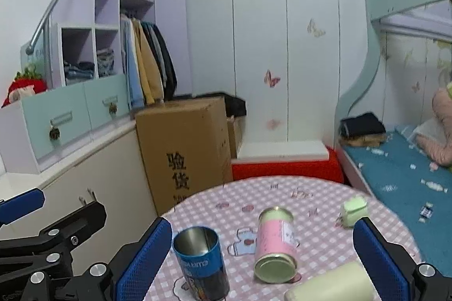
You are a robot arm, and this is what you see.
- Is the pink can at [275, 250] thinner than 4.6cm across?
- no
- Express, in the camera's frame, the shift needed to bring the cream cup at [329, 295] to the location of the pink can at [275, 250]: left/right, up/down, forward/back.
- 6.2cm to the left, then 2.9cm up, then 9.1cm forward
